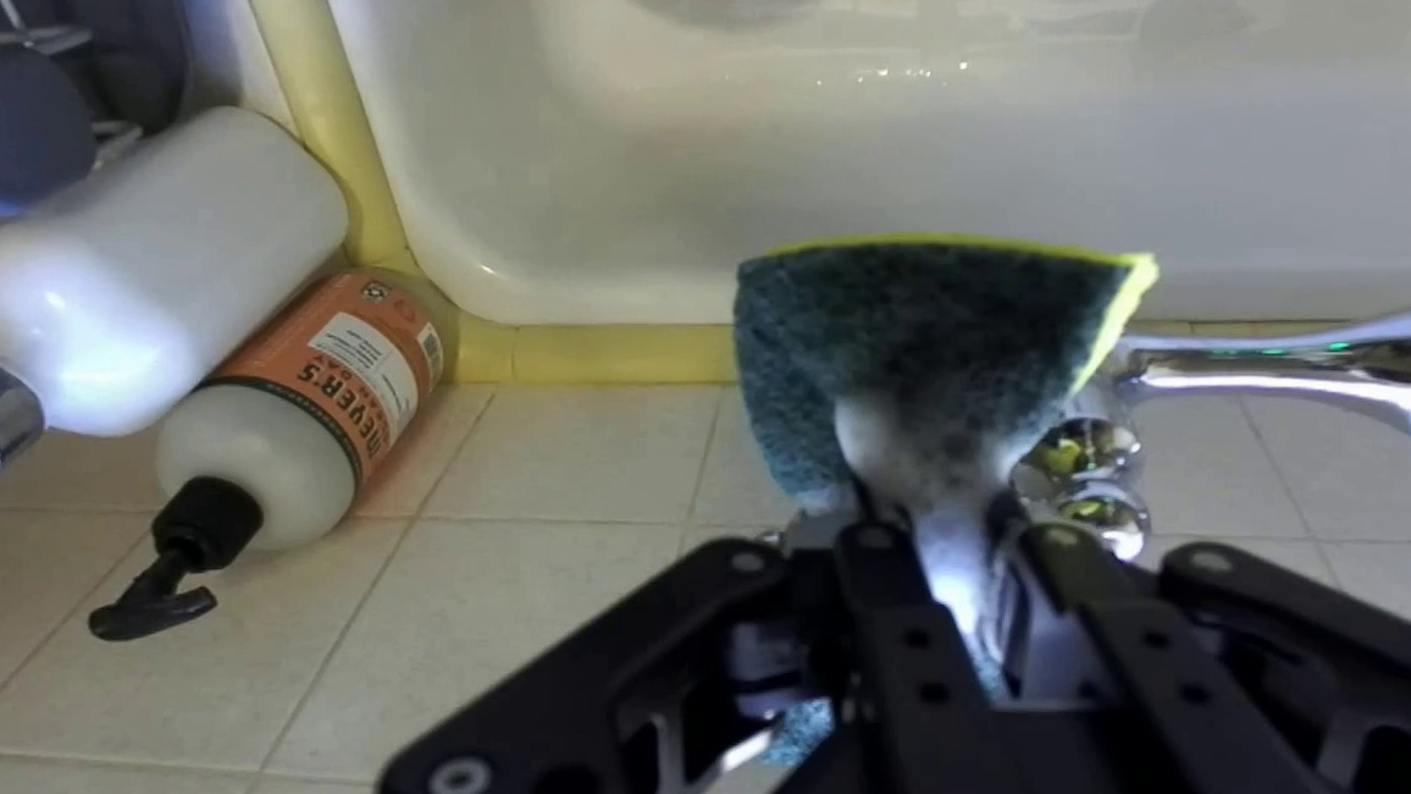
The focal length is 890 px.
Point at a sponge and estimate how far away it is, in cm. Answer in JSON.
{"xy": [927, 318], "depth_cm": 14.2}
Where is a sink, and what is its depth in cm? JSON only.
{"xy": [1063, 176], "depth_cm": 44.7}
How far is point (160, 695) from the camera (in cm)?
28.8
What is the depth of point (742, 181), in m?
0.470
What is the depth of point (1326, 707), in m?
0.105
